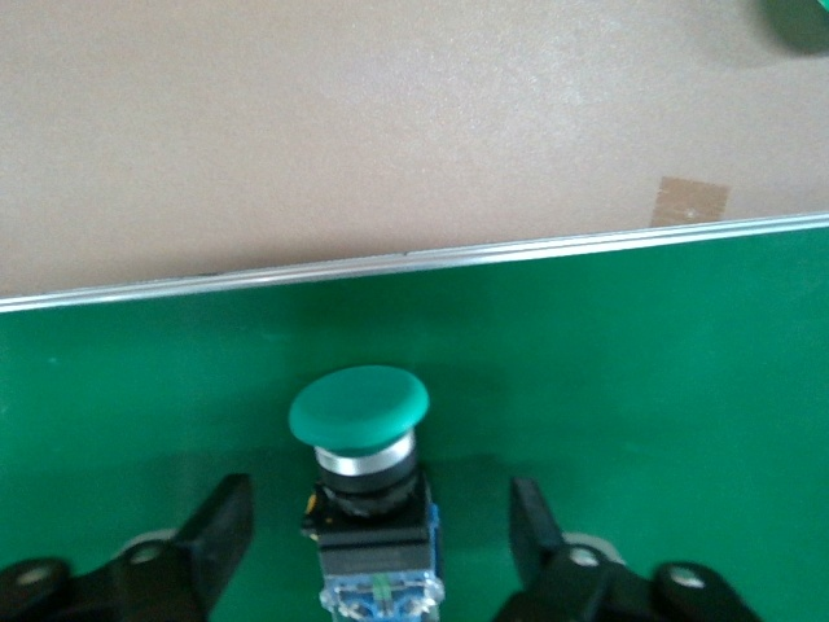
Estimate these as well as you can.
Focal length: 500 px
> Depth reading at the green tray in inches? No need to be exact. Tell me briefly.
Approximately 6 inches.
> How far do you reckon the green tray located at column 652, row 381 is from the green-capped button located at column 352, row 411 in inches? No need to be exact. Tell me briefly.
4 inches
> How far back from the lens is the green-capped button located at column 352, row 411 in inches? No need to be exact. Answer in a sentence.
Its depth is about 6 inches.
